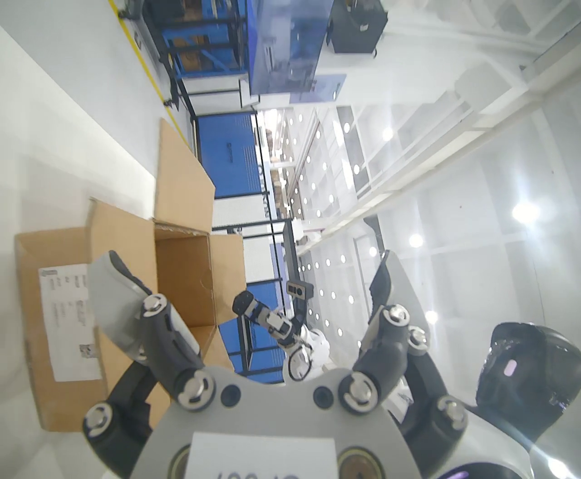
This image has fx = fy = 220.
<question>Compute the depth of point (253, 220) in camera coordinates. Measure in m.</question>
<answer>3.38m</answer>
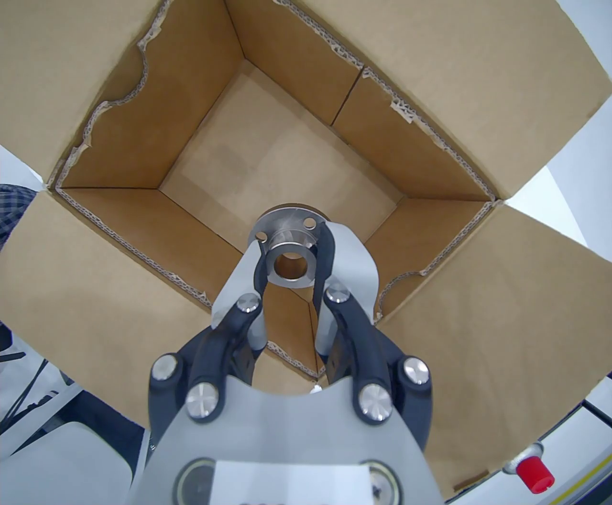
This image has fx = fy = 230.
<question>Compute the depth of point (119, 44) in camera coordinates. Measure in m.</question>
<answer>0.15m</answer>
